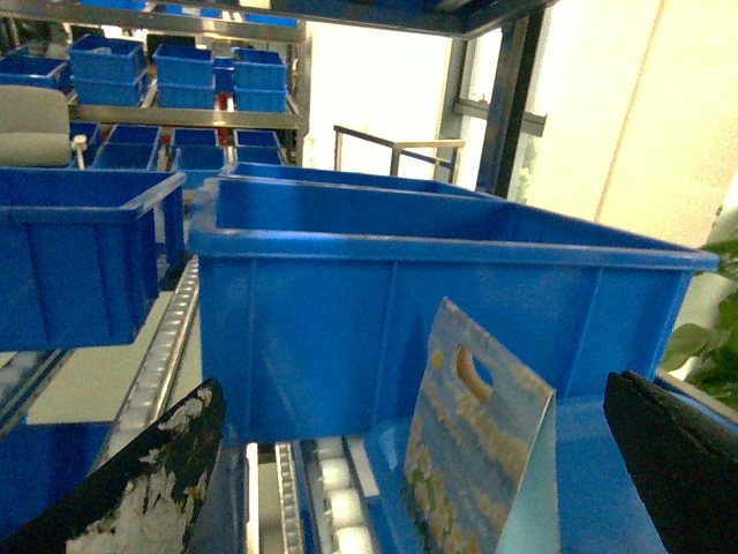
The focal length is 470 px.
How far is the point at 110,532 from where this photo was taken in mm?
63

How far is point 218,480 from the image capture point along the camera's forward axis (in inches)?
12.98

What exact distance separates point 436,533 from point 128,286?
454 millimetres

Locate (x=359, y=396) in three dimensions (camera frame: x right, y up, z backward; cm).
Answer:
(-1.7, -8.8, -37.1)

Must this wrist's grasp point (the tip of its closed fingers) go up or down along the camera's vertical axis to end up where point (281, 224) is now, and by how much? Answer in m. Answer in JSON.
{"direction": "up", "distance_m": 0.108}

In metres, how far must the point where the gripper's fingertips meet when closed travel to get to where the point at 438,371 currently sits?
0.193

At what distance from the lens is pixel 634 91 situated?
141.6cm

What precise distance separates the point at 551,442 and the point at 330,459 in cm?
22.9

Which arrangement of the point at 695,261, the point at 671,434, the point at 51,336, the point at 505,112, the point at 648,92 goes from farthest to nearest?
the point at 648,92 → the point at 505,112 → the point at 51,336 → the point at 695,261 → the point at 671,434

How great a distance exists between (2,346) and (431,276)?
503 millimetres

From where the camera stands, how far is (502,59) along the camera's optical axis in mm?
815

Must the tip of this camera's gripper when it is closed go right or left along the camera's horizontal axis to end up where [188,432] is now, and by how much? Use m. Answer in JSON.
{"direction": "left", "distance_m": 0.042}

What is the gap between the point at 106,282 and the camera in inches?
20.84

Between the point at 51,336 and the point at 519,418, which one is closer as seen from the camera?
the point at 519,418

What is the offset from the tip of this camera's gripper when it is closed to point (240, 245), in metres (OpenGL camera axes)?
(-0.096, 0.049, -0.193)

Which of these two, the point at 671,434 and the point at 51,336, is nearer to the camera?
the point at 671,434

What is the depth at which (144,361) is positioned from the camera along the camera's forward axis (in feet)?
1.773

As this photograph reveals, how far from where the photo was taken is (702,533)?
76 mm

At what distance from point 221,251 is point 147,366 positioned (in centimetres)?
31.1

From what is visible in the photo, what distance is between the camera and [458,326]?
27.8 centimetres

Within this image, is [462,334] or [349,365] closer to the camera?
[462,334]

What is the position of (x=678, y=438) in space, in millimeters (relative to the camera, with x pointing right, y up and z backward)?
(51, -26, -80)

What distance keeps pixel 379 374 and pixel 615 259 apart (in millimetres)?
225

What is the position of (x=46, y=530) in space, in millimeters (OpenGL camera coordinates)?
(-44, -32, -61)

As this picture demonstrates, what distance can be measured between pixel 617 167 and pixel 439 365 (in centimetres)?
148.5

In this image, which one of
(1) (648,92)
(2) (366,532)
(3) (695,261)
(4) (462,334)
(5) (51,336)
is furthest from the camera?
(1) (648,92)

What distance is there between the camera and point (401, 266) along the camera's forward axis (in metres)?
0.338
